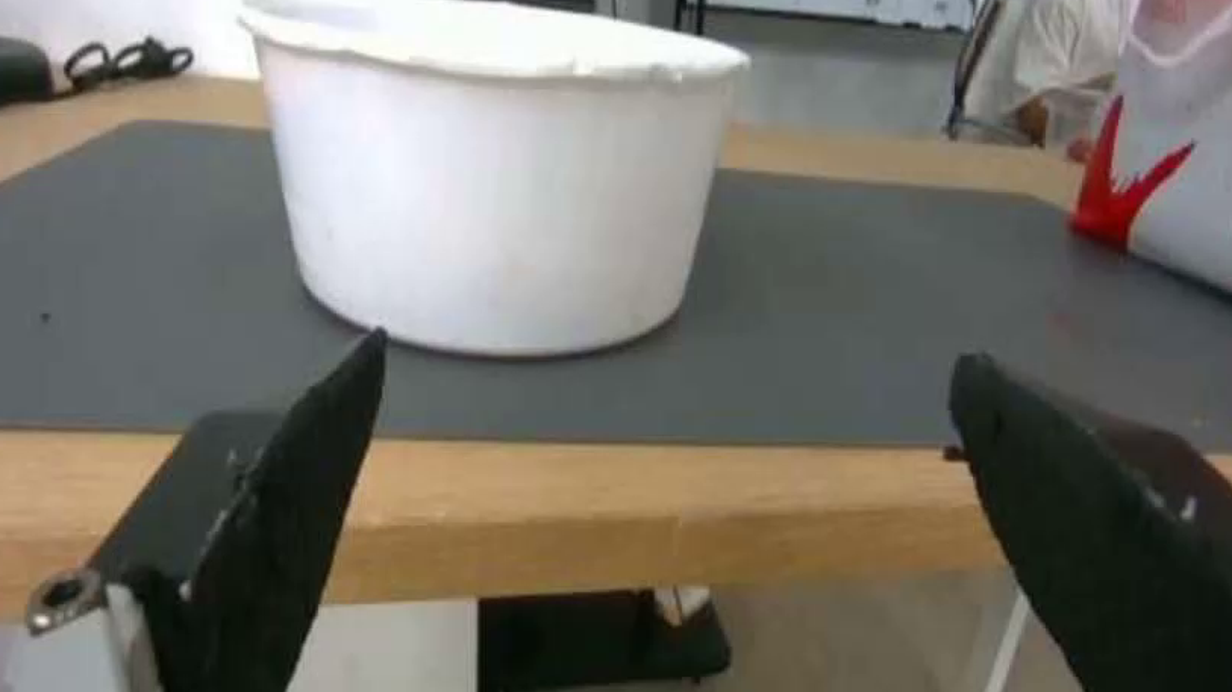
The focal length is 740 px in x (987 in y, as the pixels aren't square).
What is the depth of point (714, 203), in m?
0.536
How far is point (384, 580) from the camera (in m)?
0.236
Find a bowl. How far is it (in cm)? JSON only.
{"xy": [488, 170], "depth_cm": 26.6}
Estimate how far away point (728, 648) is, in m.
1.297
